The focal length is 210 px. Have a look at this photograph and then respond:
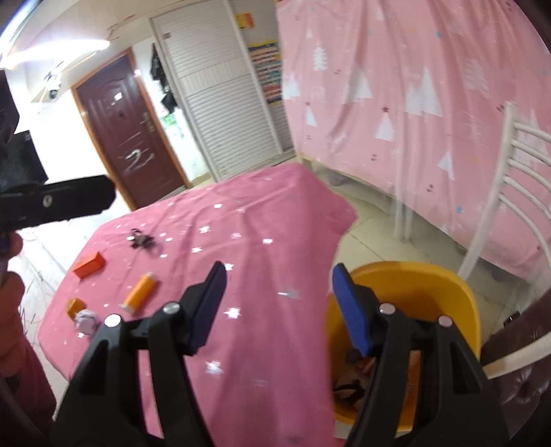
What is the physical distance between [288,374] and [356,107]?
1169 millimetres

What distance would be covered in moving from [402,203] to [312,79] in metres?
0.915

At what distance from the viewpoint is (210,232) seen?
255 mm

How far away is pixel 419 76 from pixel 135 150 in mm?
2751

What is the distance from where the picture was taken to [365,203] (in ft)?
4.417

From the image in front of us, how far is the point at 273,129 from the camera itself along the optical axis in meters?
2.051

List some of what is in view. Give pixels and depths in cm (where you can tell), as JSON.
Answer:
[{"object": "orange tube", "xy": [139, 293], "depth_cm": 18.4}, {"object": "pink star cloth", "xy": [261, 213], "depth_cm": 25.3}, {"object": "black tangled cord", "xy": [139, 238]}, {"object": "yellow bin", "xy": [430, 285], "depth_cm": 24.0}, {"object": "orange box", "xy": [89, 264]}, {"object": "brown door", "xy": [127, 134], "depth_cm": 190.7}]

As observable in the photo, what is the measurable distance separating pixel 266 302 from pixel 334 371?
299 mm

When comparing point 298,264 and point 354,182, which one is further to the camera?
point 354,182

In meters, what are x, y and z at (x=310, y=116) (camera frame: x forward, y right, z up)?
(1.306, 0.208, 0.677)

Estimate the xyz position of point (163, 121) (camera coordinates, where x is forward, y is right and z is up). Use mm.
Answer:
(2005, -1352, 1109)

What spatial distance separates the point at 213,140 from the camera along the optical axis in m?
1.863

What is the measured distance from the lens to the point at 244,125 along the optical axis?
1.921 metres

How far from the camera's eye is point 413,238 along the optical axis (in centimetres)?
99.8

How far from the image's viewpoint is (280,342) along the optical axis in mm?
127

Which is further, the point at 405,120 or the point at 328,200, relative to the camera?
the point at 405,120

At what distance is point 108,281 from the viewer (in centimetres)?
23.6

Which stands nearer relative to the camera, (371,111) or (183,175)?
(371,111)
